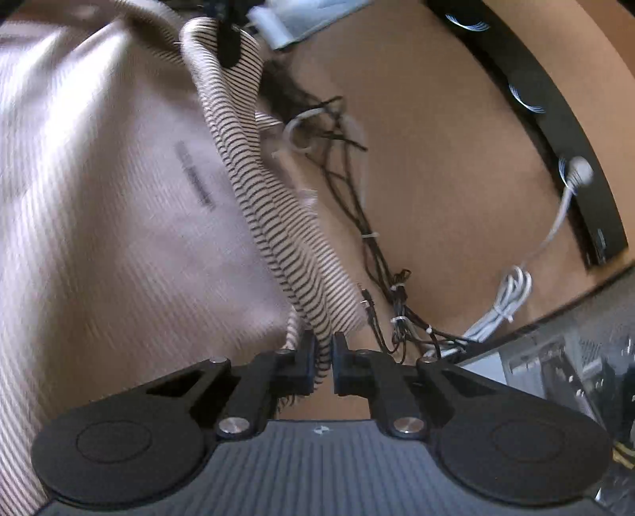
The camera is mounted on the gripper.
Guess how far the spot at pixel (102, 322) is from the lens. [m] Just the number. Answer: 0.097
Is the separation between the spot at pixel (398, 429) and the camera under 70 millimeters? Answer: yes
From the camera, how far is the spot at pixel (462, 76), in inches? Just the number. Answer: 12.3
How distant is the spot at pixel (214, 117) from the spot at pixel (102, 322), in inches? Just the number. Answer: 3.8
